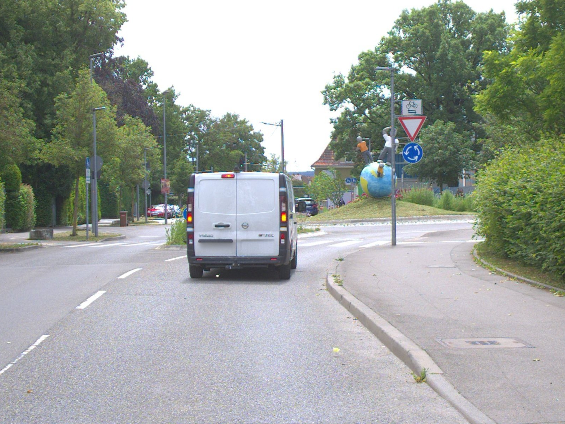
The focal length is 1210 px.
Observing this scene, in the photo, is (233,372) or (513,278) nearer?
(233,372)

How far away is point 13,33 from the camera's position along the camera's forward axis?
73245mm

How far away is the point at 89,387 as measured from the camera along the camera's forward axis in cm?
959

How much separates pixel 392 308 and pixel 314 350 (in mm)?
3378

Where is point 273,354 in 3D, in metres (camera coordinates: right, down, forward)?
(-0.09, 1.36, 11.64)

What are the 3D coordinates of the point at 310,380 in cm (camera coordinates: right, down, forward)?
(23, 140, 1017)

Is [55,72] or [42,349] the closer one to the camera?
[42,349]

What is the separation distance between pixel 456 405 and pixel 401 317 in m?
5.25

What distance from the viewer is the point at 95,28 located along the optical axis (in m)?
72.4

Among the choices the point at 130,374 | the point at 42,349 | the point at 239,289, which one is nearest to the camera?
the point at 130,374

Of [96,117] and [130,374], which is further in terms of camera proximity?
[96,117]

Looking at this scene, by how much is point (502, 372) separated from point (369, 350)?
7.43 feet

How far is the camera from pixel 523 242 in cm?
2182

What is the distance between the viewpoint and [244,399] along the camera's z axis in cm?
913

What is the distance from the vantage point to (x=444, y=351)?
1099 cm

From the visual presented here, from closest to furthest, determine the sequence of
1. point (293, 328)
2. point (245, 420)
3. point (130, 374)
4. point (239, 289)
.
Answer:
1. point (245, 420)
2. point (130, 374)
3. point (293, 328)
4. point (239, 289)

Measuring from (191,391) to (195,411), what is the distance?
77cm

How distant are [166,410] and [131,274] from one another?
14.5 meters

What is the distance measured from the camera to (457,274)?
2174 cm

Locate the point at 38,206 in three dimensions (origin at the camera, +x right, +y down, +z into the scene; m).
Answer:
(-11.92, -0.25, 58.94)

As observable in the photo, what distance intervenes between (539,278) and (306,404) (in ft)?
36.2

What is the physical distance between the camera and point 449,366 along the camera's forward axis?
10.3m

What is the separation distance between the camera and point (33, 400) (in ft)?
29.6
